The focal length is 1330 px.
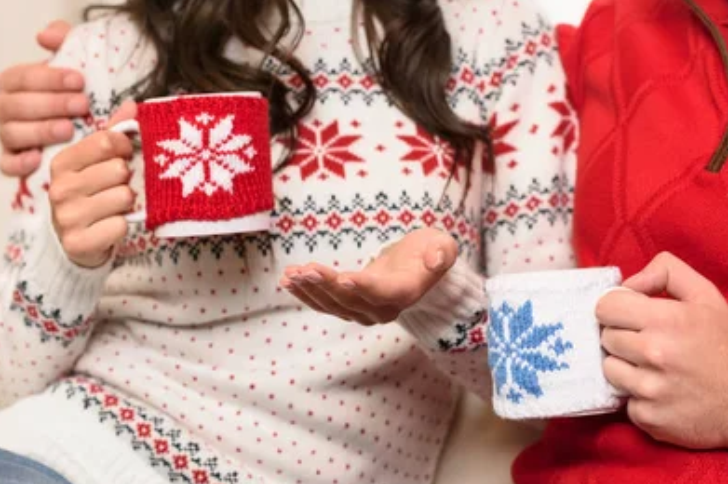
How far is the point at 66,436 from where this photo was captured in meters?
1.28

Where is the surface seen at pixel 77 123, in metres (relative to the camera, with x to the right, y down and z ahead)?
(-0.30, -0.13, 1.43)

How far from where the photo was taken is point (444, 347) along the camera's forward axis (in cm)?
124

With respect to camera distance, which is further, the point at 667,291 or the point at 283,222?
the point at 283,222

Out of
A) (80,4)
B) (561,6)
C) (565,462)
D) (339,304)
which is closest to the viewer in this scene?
(339,304)

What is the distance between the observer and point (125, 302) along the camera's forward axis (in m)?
1.40

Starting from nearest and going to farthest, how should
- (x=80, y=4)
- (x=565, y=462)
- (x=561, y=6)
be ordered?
(x=565, y=462) < (x=561, y=6) < (x=80, y=4)

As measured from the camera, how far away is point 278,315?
1.34 meters

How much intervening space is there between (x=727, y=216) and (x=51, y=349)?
2.19 ft

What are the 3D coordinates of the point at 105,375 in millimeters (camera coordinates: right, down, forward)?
(-261, 134, 1360)

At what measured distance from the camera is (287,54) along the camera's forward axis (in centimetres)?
139

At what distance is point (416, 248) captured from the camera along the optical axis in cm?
110

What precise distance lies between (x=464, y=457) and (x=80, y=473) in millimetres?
453

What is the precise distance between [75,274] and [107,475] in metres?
0.19

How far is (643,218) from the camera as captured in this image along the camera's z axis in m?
1.23

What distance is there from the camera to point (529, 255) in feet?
4.42

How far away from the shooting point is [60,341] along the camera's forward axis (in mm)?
1334

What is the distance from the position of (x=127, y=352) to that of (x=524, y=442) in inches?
18.1

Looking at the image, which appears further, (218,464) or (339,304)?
(218,464)

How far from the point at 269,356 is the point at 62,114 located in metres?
0.35

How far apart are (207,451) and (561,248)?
16.0 inches

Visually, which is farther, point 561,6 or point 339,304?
point 561,6

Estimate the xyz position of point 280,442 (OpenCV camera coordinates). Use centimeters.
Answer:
(-8, 19, 129)
